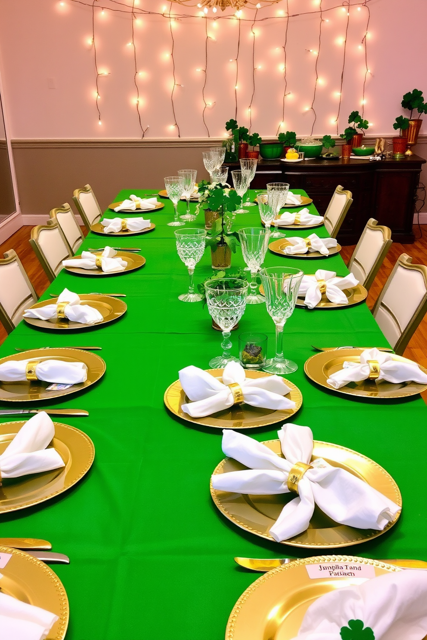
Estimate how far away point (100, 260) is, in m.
2.031
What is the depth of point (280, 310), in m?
1.281
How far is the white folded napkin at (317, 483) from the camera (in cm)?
82.3
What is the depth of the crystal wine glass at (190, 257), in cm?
173.8
